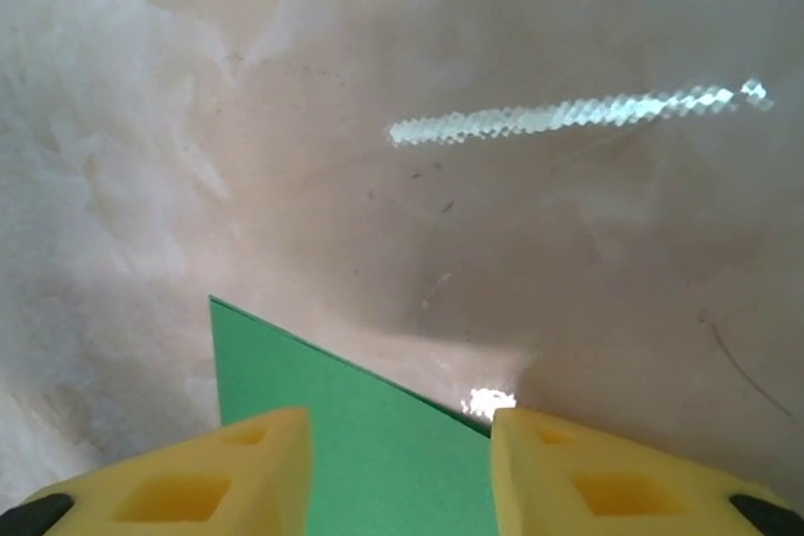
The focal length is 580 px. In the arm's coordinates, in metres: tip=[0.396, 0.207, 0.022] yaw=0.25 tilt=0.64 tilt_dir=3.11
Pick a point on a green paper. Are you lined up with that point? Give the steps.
Green paper: at (401, 495)
Spot straight below the gripper: (432, 407)
Offset right in the image ≈ -0.007 m
Offset up in the image ≈ -0.023 m
Image right, in the arm's axes = (cos(yaw), sin(yaw)) = (cos(0.25), sin(0.25)) = (0.969, 0.247)
Image up, in the arm's axes = (-sin(yaw), cos(yaw)) = (-0.247, 0.969)
Move = offset right × image right + offset up × image up = -0.007 × (0.969, 0.247) + (-0.023) × (-0.247, 0.969) = (-0.001, -0.024) m
New position = tip + move = (0.396, 0.207) + (-0.001, -0.024) = (0.395, 0.183) m
Distance to move = √((-0.001)² + (-0.024)²) = 0.024 m
Lined up (within 0.02 m)? 0.024 ≥ 0.02, so no
